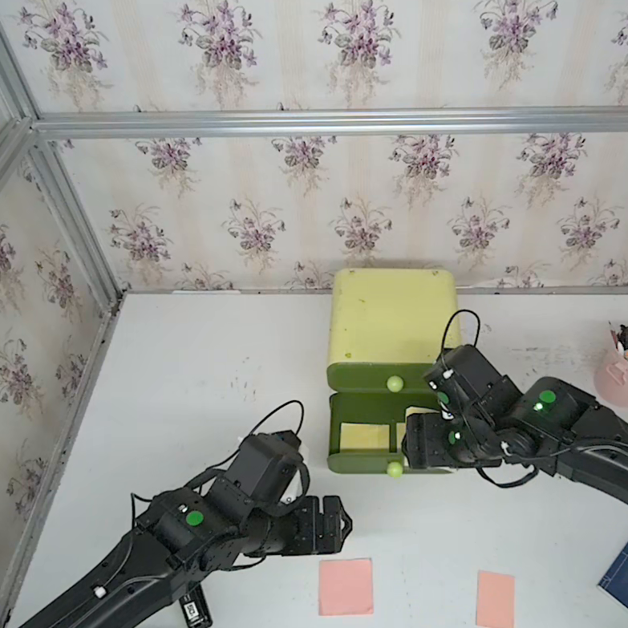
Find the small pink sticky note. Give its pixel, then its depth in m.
(494, 589), 0.854 m
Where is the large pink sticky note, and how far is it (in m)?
(346, 588), 0.847 m
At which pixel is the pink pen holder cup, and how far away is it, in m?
(618, 381), 0.998 m
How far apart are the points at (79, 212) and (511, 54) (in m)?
0.806
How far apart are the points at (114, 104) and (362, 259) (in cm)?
52.4
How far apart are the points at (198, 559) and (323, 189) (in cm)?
75.2
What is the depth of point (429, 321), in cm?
88.8
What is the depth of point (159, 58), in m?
0.907
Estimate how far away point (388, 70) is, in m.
0.931
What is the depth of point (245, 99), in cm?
96.5
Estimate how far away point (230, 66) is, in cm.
92.0
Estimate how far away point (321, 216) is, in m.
1.143
